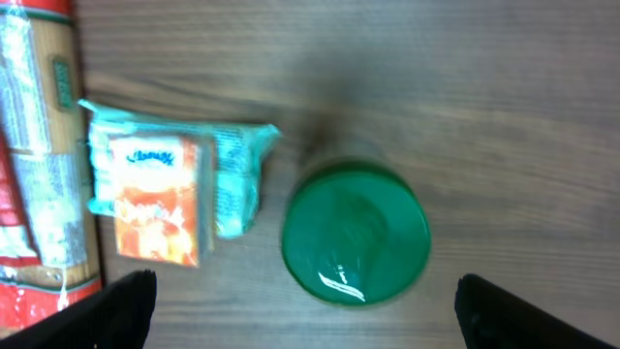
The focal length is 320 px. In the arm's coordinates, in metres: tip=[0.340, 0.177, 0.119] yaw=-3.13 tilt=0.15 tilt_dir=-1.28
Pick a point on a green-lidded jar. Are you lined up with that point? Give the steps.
Green-lidded jar: pixel (356, 234)
Spot straight below the gripper: (311, 228)
Error right in the picture ≈ 0.019 m
Error up in the picture ≈ -0.002 m
Picture right, in the arm's axes = (cos(yaw), sin(yaw)) = (cos(-3.13), sin(-3.13)) = (-1.000, -0.012)
Picture up, in the arm's axes = (-sin(yaw), cos(yaw)) = (0.012, -1.000)
Move = error right × picture right + error up × picture up = 0.019 × (-1.000, -0.012) + (-0.002) × (0.012, -1.000) = (-0.019, 0.002) m
Goal = tip + move = (0.340, 0.177) + (-0.019, 0.002) = (0.321, 0.179) m
Distance to move = √((-0.019)² + 0.002²) = 0.019 m
Lined up (within 0.02 m)? 0.019 < 0.02, so yes
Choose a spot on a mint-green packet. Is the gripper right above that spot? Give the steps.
Mint-green packet: pixel (244, 140)
Spot straight below the gripper: (311, 228)
Error right in the picture ≈ -0.043 m
Error up in the picture ≈ 0.025 m
Picture right, in the arm's axes = (cos(yaw), sin(yaw)) = (cos(-3.13), sin(-3.13)) = (-1.000, -0.012)
Picture up, in the arm's axes = (-sin(yaw), cos(yaw)) = (0.012, -1.000)
Move = error right × picture right + error up × picture up = -0.043 × (-1.000, -0.012) + 0.025 × (0.012, -1.000) = (0.043, -0.024) m
Goal = tip + move = (0.340, 0.177) + (0.043, -0.024) = (0.383, 0.153) m
Distance to move = √(0.043² + (-0.024)²) = 0.049 m
Lined up (within 0.02 m)? 0.049 ≥ 0.02, so no
